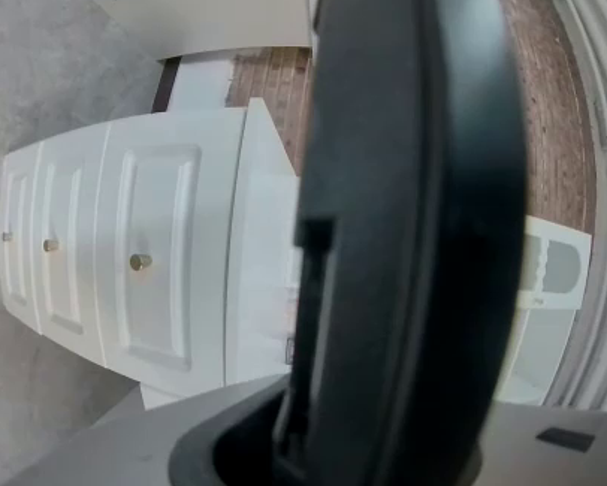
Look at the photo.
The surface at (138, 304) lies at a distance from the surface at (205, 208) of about 16.1 cm.
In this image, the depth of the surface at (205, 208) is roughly 24.5 cm.
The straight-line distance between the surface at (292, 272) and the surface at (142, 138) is 46.0 cm.
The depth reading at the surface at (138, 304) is 25.8 cm.
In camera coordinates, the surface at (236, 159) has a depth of 23.9 cm.
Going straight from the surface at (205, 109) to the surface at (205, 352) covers 29.2 cm.
